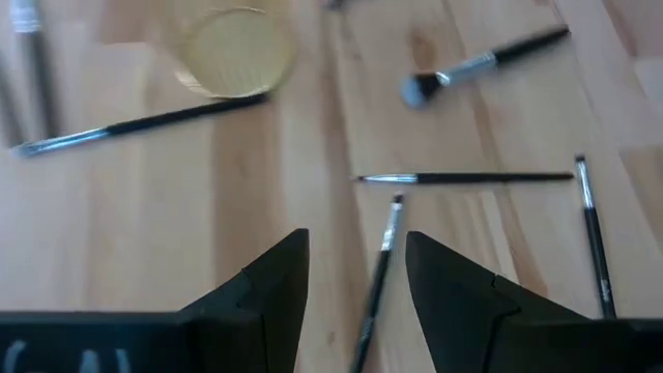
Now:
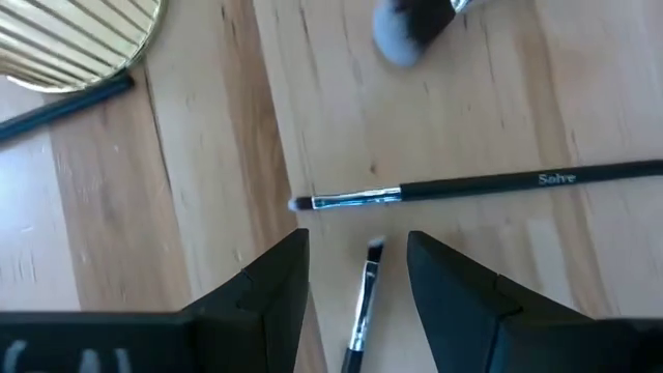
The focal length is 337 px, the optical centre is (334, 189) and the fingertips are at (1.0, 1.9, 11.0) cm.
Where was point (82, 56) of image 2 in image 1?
[240, 81]
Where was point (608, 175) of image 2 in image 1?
[521, 179]
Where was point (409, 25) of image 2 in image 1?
[420, 88]
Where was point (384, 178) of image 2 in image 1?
[405, 168]
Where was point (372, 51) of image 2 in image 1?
[399, 99]
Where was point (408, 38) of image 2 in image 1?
[419, 94]
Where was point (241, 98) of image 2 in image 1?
[327, 115]
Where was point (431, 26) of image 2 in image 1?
[430, 89]
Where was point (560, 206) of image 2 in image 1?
[498, 193]
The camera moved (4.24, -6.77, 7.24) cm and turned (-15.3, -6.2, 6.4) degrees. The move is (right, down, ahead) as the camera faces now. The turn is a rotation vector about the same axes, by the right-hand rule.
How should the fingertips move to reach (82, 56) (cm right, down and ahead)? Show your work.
Match in image 1: (240, 81)
Lens distortion: small
With the camera's turn undone = (240, 81) rotated by (15.3, 6.2, -6.4) degrees = (251, -14)
Disparity in x = 251 − 82 = 169 px
Pixels from centre = 251 − 334 = -83 px
Depth = (focal length × move right − pixels from centre × move ahead) ÷ disparity = (337 × 4.24 − (-83) × 7.24) ÷ 169 = (1428.88 − (-600.92)) ÷ 169 = 2029.8 ÷ 169 = 12.0 cm
Right of the camera = (x − centre x) × depth ÷ focal length = (82 − 334) × 12.0 ÷ 337 = -9.0 cm
Down from the camera = (y − centre y) × depth ÷ focal length = (56 − 189) × 12.0 ÷ 337 = -4.7 cm
Offset = (right, down, depth) − fingertips = (-9.0, -4.7, 12.0) − (1.0, 1.9, 11.0) = (-10.0, -6.6, 1.0) cm
Between the fingers? no
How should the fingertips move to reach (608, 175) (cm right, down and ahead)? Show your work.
Match in image 1: (521, 179)
Lens distortion: small
With the camera's turn undone = (521, 179) rotated by (15.3, 6.2, -6.4) degrees = (577, 55)
Disparity in y = 55 − 175 = -120 px
Pixels from centre = 55 − 189 = -134 px
Depth = (focal length × move down − pixels from centre × move ahead) ÷ disparity = (337 × (-6.77) − (-134) × 7.24) ÷ (-120) = (-2281.49 − (-970.16)) ÷ (-120) = -1311.33 ÷ (-120) = 10.9 cm
Right of the camera = (x − centre x) × depth ÷ focal length = (608 − 334) × 10.9 ÷ 337 = 8.9 cm
Down from the camera = (y − centre y) × depth ÷ focal length = (175 − 189) × 10.9 ÷ 337 = -0.5 cm
Offset = (right, down, depth) − fingertips = (8.9, -0.5, 10.9) − (1.0, 1.9, 11.0) = (7.9, -2.4, -0.1) cm
Between the fingers? no
